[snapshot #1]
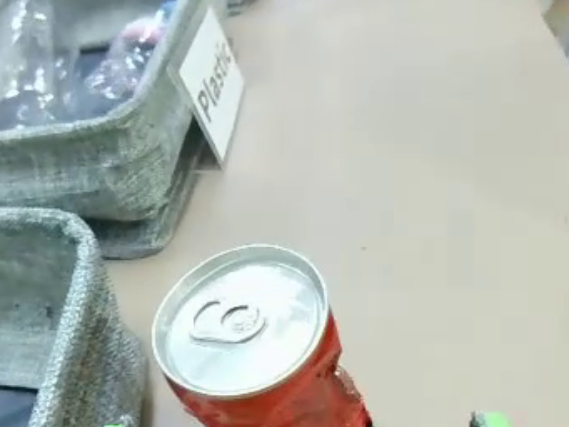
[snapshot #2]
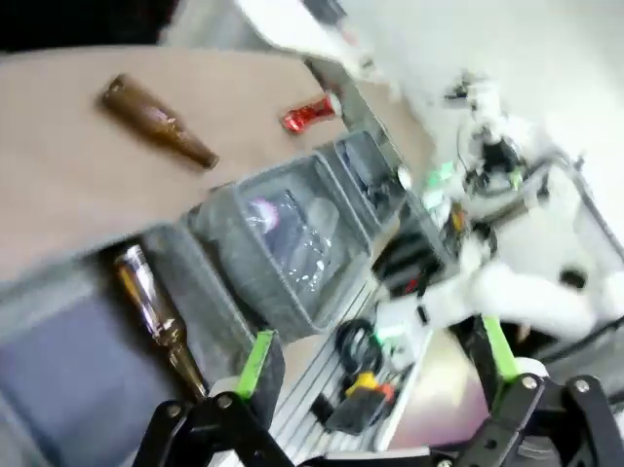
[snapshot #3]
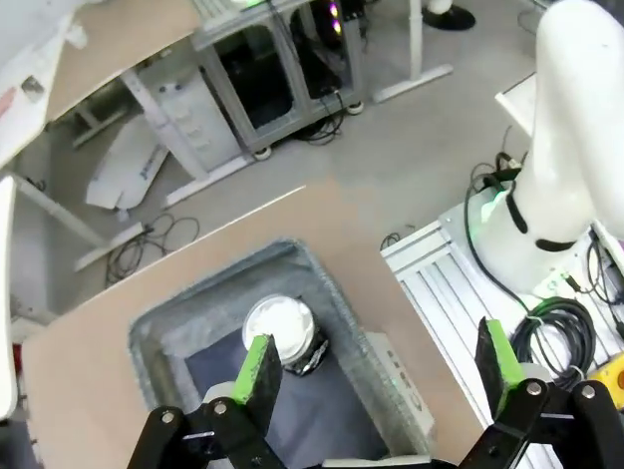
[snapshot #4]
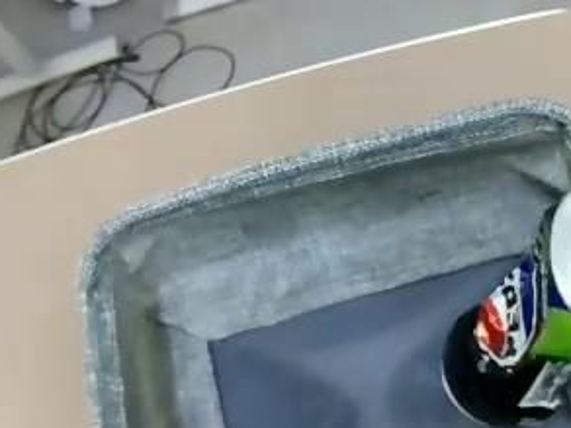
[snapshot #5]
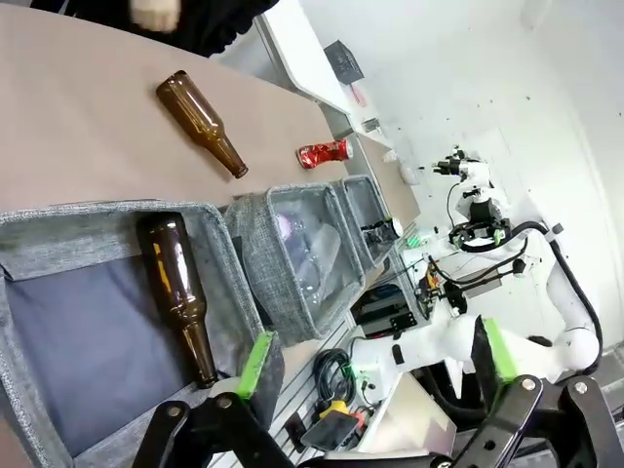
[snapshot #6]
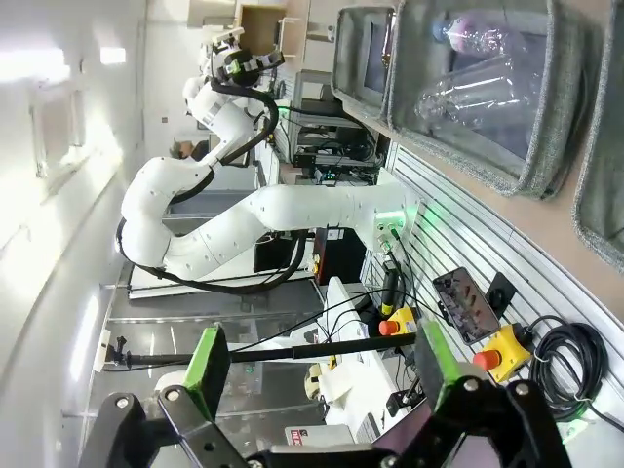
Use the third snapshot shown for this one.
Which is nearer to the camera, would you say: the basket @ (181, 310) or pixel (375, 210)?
basket @ (181, 310)
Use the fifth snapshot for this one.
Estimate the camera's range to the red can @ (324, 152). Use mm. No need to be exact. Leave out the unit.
813
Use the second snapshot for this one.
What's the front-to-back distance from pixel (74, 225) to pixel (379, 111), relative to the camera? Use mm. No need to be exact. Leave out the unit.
1490
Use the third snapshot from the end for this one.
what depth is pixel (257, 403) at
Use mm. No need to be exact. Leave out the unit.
327
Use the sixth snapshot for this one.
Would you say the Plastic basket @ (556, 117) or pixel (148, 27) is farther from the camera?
pixel (148, 27)
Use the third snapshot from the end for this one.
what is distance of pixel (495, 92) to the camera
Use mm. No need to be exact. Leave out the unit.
372
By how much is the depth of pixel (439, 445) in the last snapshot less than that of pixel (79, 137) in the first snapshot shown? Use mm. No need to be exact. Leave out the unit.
225
